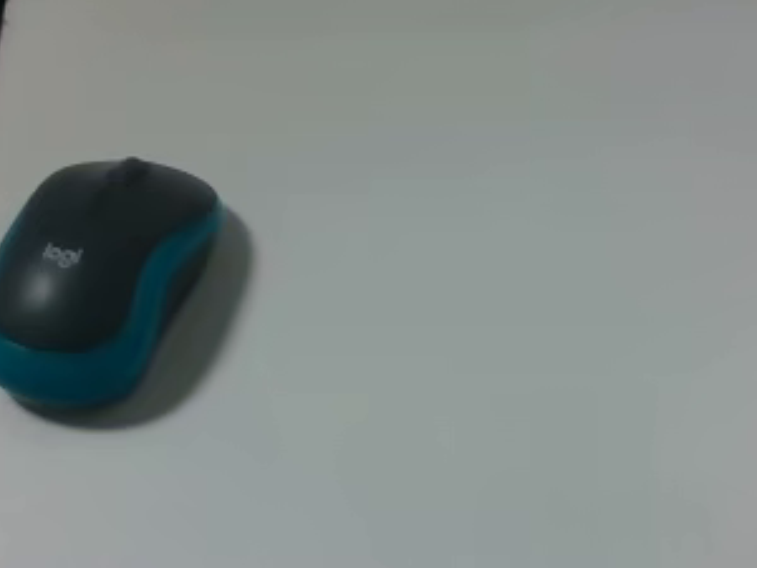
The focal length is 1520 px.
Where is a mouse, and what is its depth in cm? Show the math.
Position in the image: (102, 253)
Opposite edges: (21, 400), (153, 165)
Apparent span = sqrt((153 - 21)^2 + (400 - 165)^2) = 270 px
True span: about 8.2 cm
Depth = focal length * true span / apparent span = 1520 * 8.2 / 270 = 46.2 cm
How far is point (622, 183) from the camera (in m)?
0.48
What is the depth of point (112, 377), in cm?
43.4
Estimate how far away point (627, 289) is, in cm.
46.0
